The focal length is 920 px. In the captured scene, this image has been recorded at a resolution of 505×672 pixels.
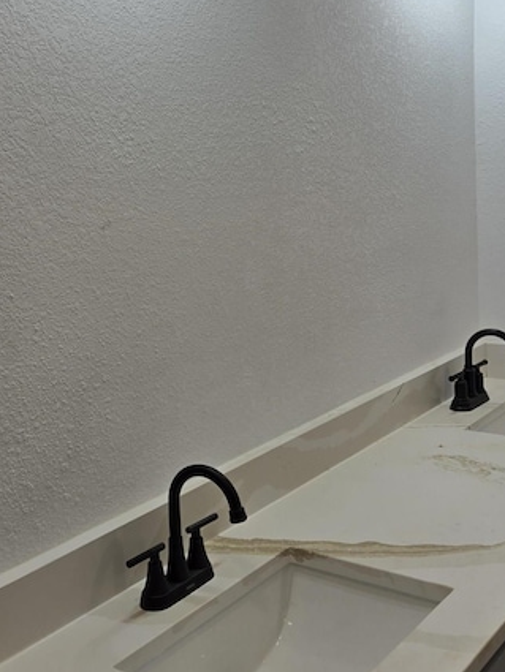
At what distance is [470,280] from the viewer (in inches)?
100.0

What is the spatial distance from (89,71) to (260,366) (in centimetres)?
65

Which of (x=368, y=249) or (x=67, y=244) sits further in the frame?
(x=368, y=249)

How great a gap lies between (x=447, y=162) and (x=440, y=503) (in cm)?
102

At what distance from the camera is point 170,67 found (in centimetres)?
147

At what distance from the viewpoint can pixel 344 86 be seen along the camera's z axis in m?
1.93

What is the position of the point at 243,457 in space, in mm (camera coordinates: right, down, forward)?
(-17, 221, 1685)

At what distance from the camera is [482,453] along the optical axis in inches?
77.3

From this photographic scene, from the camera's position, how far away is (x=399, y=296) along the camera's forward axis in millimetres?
2190

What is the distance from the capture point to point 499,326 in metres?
2.56

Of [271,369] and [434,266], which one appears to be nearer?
[271,369]

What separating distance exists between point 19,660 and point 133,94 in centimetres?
83

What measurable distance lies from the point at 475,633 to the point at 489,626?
0.09ft

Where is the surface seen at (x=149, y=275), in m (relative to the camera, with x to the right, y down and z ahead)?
(-0.16, -0.10, 1.46)

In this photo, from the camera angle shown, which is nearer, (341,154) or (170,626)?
(170,626)

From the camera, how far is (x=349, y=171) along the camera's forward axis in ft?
6.45

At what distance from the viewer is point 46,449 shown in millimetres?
1312

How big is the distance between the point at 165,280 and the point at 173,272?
0.08 feet

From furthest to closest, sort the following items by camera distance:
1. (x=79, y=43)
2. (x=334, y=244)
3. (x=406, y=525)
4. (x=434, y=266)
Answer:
(x=434, y=266) > (x=334, y=244) > (x=406, y=525) > (x=79, y=43)

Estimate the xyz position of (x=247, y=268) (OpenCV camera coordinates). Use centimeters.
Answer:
(-1, -13, 168)

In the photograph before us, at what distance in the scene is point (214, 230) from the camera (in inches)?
62.7

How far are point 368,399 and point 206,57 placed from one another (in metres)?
0.86

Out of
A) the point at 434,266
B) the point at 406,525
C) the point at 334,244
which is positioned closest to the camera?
the point at 406,525
